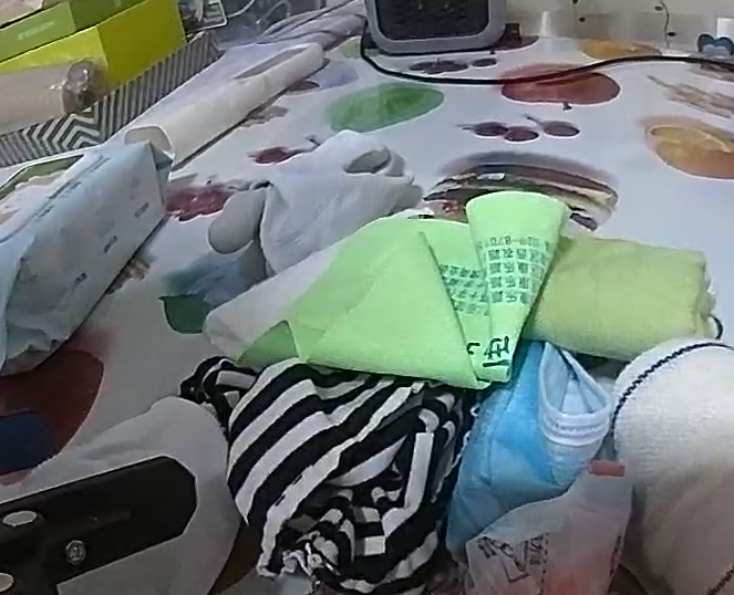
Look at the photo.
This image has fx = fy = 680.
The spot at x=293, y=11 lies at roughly 81.7 centimeters from the camera.
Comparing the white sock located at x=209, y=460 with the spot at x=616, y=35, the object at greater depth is the spot at x=616, y=35.
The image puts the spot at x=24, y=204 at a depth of 30.5 centimeters.
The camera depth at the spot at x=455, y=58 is 55.5 centimeters.
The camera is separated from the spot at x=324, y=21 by 77.7 centimeters.
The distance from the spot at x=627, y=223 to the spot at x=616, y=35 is 43.2 centimeters.
